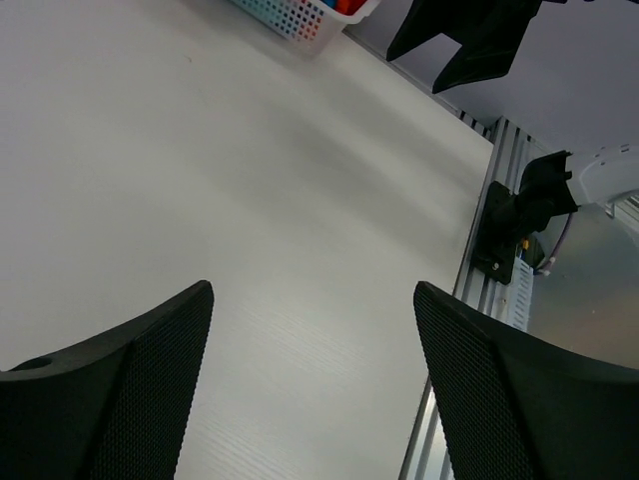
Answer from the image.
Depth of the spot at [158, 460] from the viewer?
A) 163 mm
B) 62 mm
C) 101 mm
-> C
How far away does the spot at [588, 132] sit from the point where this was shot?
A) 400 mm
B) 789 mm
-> B
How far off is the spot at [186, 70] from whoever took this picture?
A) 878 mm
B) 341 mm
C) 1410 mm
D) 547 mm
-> D
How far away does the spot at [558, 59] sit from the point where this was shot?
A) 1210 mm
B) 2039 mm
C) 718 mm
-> C
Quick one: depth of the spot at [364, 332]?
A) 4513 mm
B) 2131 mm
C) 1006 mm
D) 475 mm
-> D
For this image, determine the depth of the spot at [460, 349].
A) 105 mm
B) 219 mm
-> A
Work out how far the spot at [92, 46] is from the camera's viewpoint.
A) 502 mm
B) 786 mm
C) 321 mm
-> A
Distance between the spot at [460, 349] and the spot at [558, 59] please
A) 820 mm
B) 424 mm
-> A
